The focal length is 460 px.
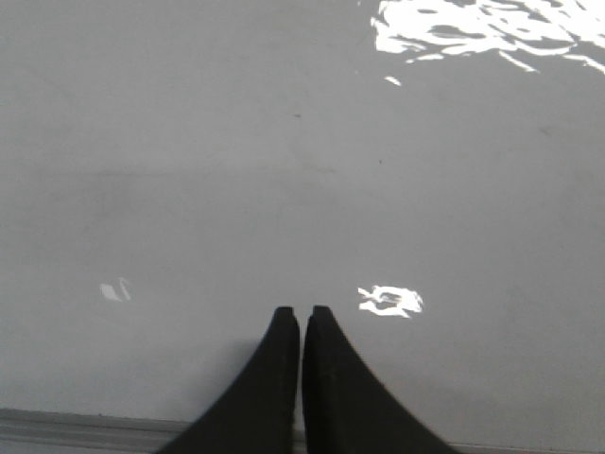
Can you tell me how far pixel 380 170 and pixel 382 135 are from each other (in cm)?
1.1

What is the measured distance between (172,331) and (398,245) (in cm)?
7.7

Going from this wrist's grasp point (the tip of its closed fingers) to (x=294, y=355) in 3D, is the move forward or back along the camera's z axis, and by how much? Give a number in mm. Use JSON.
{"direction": "back", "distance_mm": 27}

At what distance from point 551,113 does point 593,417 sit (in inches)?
3.68

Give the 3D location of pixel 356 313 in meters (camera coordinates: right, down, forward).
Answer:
(0.017, 0.033, 0.147)

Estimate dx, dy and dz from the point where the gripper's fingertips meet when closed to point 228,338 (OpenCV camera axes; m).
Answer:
(-0.024, 0.009, 0.033)

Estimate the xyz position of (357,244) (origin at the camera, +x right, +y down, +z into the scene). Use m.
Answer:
(0.018, 0.012, 0.149)

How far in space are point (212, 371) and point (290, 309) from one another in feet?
0.184

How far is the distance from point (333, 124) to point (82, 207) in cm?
8.7

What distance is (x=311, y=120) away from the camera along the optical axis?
15.2 cm

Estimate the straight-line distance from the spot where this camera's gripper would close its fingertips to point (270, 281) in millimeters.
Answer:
36

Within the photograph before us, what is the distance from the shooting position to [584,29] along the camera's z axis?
0.503 ft

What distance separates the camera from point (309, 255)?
5.89 inches

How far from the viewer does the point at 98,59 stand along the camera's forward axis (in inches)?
6.18

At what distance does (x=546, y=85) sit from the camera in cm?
15.1

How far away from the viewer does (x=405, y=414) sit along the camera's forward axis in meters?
0.072

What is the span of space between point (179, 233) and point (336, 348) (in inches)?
3.12

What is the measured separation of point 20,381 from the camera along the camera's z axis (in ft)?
0.496

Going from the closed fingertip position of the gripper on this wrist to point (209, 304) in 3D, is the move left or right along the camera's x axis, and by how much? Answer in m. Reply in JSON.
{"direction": "left", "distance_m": 0.030}

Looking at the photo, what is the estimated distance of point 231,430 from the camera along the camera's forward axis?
0.213 feet

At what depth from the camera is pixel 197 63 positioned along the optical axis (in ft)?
0.510

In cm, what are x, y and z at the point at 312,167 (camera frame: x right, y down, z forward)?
(0.3, -1.3, 15.1)
